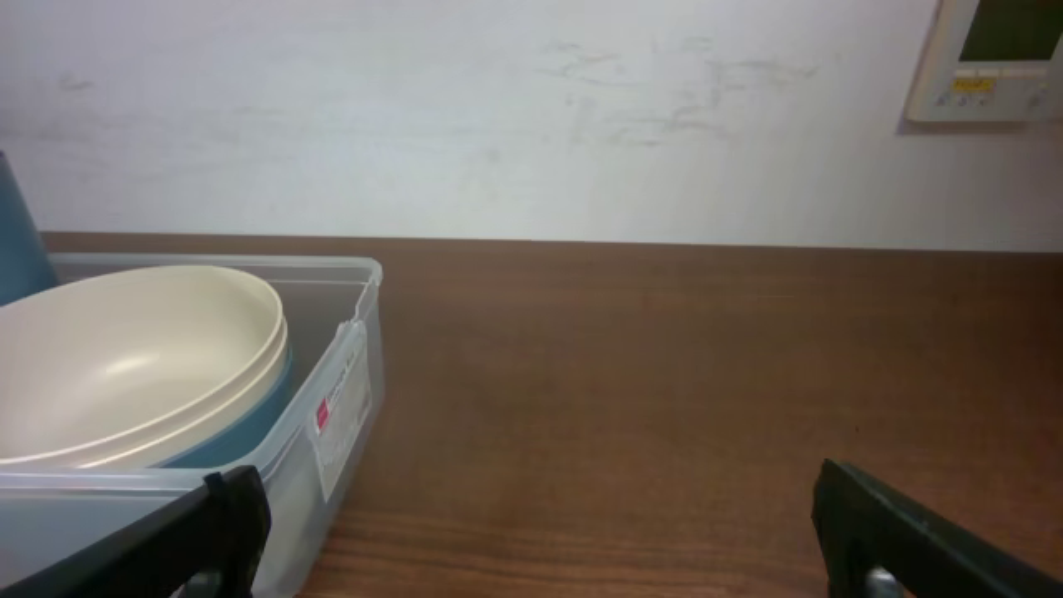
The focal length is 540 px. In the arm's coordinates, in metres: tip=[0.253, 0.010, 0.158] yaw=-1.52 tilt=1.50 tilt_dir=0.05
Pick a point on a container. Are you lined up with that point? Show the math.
Container: pixel (63, 505)
Going straight down, the gripper lands: below the picture
Offset right in the picture ≈ -0.176 m
Offset up in the picture ≈ 0.070 m
Picture right, in the arm's axes = (cos(yaw), sin(yaw)) = (cos(-1.52), sin(-1.52)) = (0.051, -0.999)
Picture up, in the arm's axes = (-sin(yaw), cos(yaw)) = (0.999, 0.051)
Move = offset right × picture right + offset up × picture up = -0.176 × (0.051, -0.999) + 0.070 × (0.999, 0.051) = (0.061, 0.179) m
Goal = tip + move = (0.253, 0.010) + (0.061, 0.179) = (0.314, 0.189) m
Length of the move = √(0.061² + 0.179²) = 0.189 m
Lined up (within 0.02 m)? 0.189 ≥ 0.02, so no
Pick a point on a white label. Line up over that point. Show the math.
White label: pixel (344, 406)
Going straight down, the gripper lands: below the picture
Offset right in the picture ≈ -0.099 m
Offset up in the picture ≈ 0.156 m
Picture right, in the arm's axes = (cos(yaw), sin(yaw)) = (cos(-1.52), sin(-1.52)) = (0.051, -0.999)
Picture up, in the arm's axes = (-sin(yaw), cos(yaw)) = (0.999, 0.051)
Move = offset right × picture right + offset up × picture up = -0.099 × (0.051, -0.999) + 0.156 × (0.999, 0.051) = (0.151, 0.107) m
Goal = tip + move = (0.253, 0.010) + (0.151, 0.107) = (0.404, 0.117) m
Length of the move = √(0.151² + 0.107²) = 0.185 m
Lined up before the move (within 0.02 m)? 0.185 ≥ 0.02, so no
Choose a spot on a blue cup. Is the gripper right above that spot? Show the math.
Blue cup: pixel (27, 274)
Going straight down, the gripper lands: below the picture
Offset right in the picture ≈ -0.306 m
Offset up in the picture ≈ 0.221 m
Picture right, in the arm's axes = (cos(yaw), sin(yaw)) = (cos(-1.52), sin(-1.52)) = (0.051, -0.999)
Picture up, in the arm's axes = (-sin(yaw), cos(yaw)) = (0.999, 0.051)
Move = offset right × picture right + offset up × picture up = -0.306 × (0.051, -0.999) + 0.221 × (0.999, 0.051) = (0.205, 0.317) m
Goal = tip + move = (0.253, 0.010) + (0.205, 0.317) = (0.458, 0.327) m
Length of the move = √(0.205² + 0.317²) = 0.378 m
Lined up (within 0.02 m)? 0.378 ≥ 0.02, so no
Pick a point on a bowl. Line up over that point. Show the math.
Bowl: pixel (138, 348)
Going straight down, the gripper lands: below the picture
Offset right in the picture ≈ -0.254 m
Offset up in the picture ≈ 0.218 m
Picture right, in the arm's axes = (cos(yaw), sin(yaw)) = (cos(-1.52), sin(-1.52)) = (0.051, -0.999)
Picture up, in the arm's axes = (-sin(yaw), cos(yaw)) = (0.999, 0.051)
Move = offset right × picture right + offset up × picture up = -0.254 × (0.051, -0.999) + 0.218 × (0.999, 0.051) = (0.205, 0.265) m
Goal = tip + move = (0.253, 0.010) + (0.205, 0.265) = (0.458, 0.275) m
Length of the move = √(0.205² + 0.265²) = 0.335 m
Lined up before the move (within 0.02 m)? 0.335 ≥ 0.02, so no
